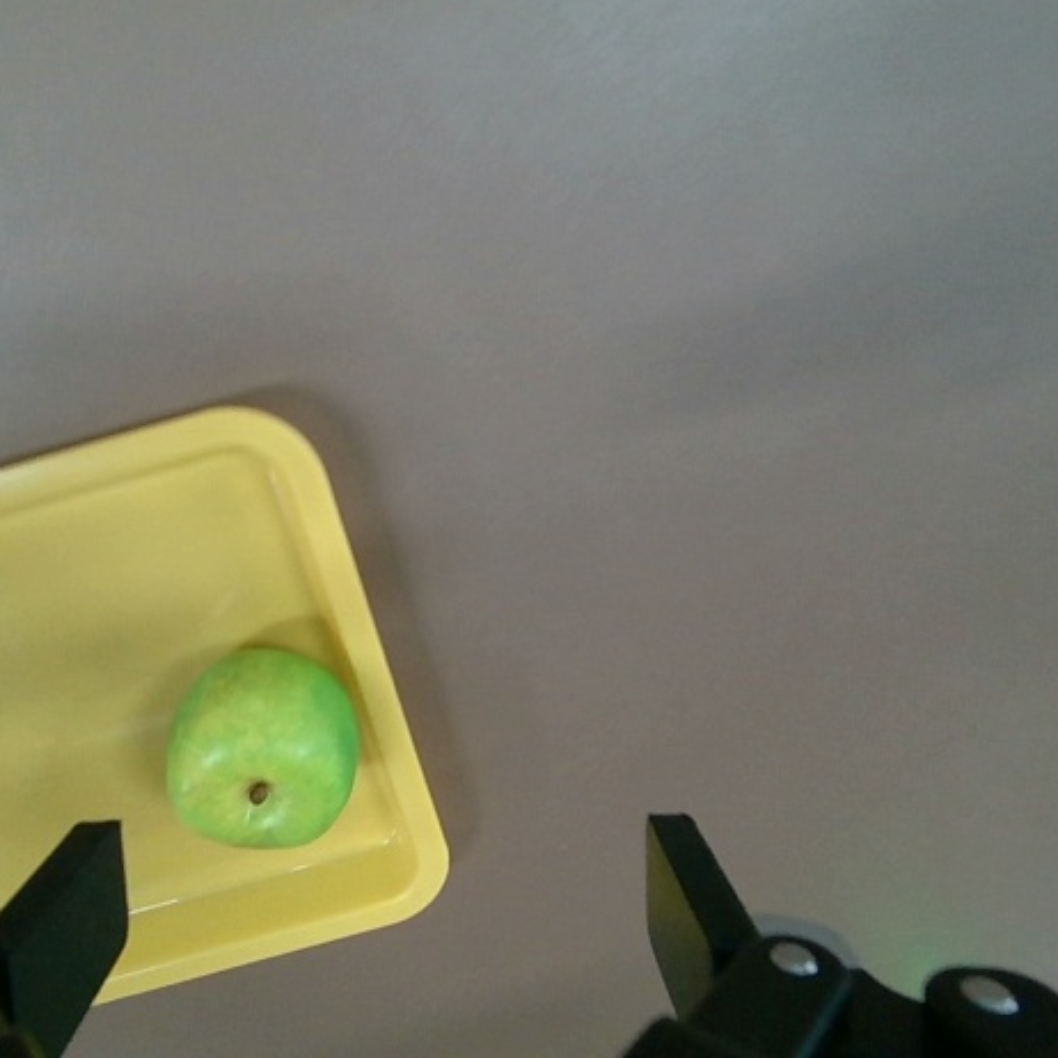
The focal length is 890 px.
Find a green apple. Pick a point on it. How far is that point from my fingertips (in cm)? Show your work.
Where the fingertips would meet: at (386, 834), depth ≈ 16.4 cm
Green apple: at (264, 736), depth ≈ 34.2 cm
Ahead = object depth - fingertip depth = 34.2 - 16.4 = 17.8 cm
Right of the fingertips ≈ -5.9 cm
Down from the fingertips ≈ 2.7 cm
Distance = √(ahead² + right² + down²) = √(17.8² + (-5.9)² + 2.7²) = 18.9 cm
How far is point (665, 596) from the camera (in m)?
0.413
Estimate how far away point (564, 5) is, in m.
0.324
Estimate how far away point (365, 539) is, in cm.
39.0
